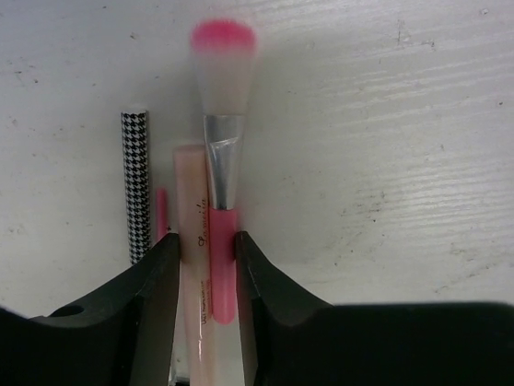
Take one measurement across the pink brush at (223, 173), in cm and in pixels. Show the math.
True size ≈ 12.2 cm
Edge pixels: (223, 19), (223, 323)
Size in pixels = 323 − 19 = 304 px
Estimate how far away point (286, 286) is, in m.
0.088
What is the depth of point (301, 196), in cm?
14.1
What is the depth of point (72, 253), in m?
0.172
